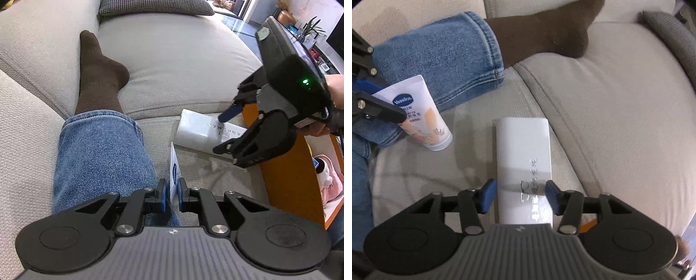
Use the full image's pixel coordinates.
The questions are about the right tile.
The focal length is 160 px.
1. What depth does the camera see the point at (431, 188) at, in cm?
20.0 cm
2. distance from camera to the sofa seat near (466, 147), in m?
0.213 m
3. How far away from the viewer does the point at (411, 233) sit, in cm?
4.6 cm
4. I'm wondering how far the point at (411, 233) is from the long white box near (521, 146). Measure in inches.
5.3 in
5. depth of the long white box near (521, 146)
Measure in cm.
16.8 cm
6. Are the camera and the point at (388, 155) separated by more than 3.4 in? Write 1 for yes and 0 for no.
1
